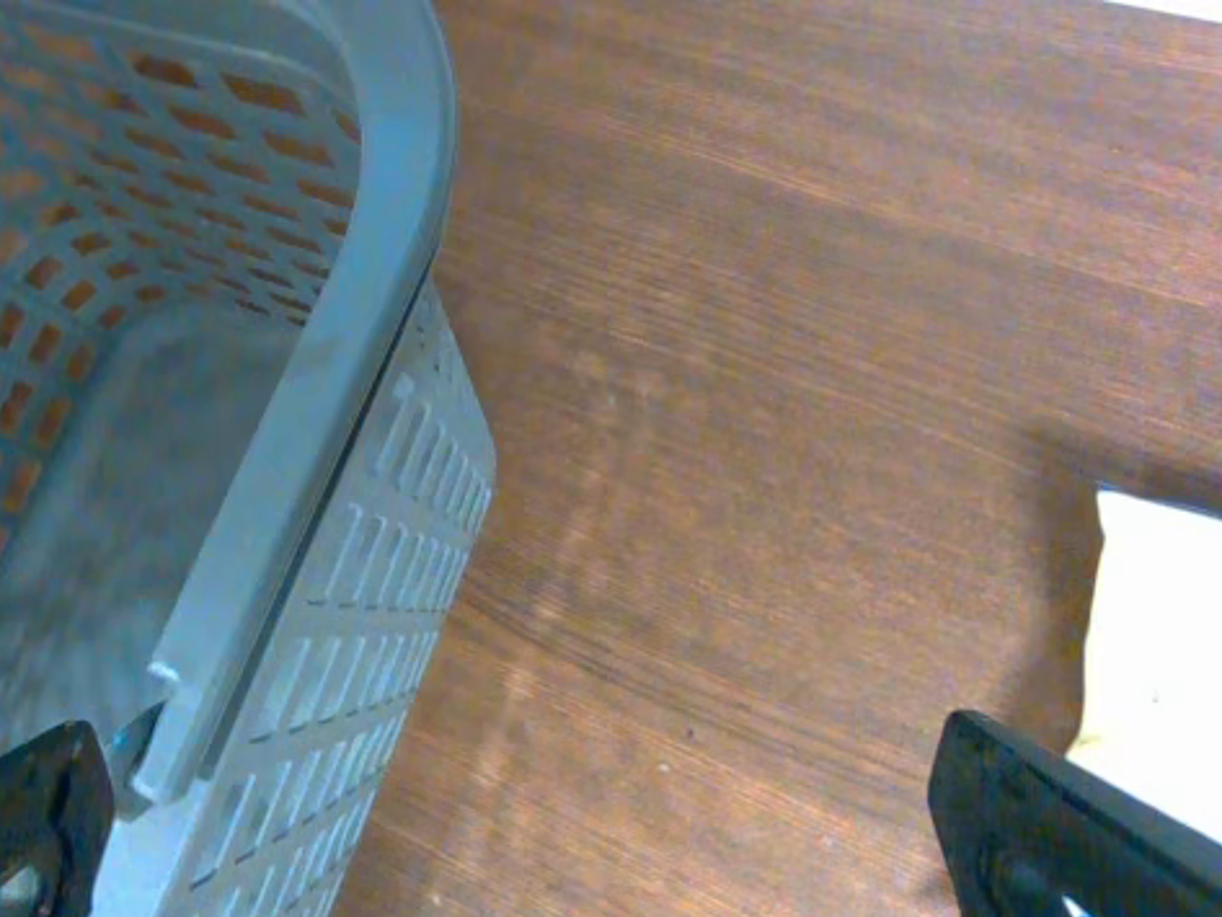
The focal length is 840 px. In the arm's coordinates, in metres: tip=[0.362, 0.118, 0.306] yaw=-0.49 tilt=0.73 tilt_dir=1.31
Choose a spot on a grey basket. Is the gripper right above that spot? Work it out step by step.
Grey basket: at (96, 453)
Going straight down, the gripper lands at: (652, 700)
Gap right in the picture ≈ -0.285 m
Gap up in the picture ≈ 0.121 m
Picture right, in the arm's axes = (cos(yaw), sin(yaw)) = (cos(-0.49), sin(-0.49)) = (0.882, -0.471)
Picture up, in the arm's axes = (-sin(yaw), cos(yaw)) = (0.471, 0.882)
Move = gap right * picture right + gap up * picture up = -0.285 * (0.882, -0.471) + 0.121 * (0.471, 0.882) = (-0.194, 0.241) m
Goal = tip + move = (0.362, 0.118) + (-0.194, 0.241) = (0.168, 0.359) m
Distance to move = sqrt((-0.194)^2 + 0.241^2) = 0.309 m
Lined up (within 0.02 m)? 0.309 >= 0.02, so no
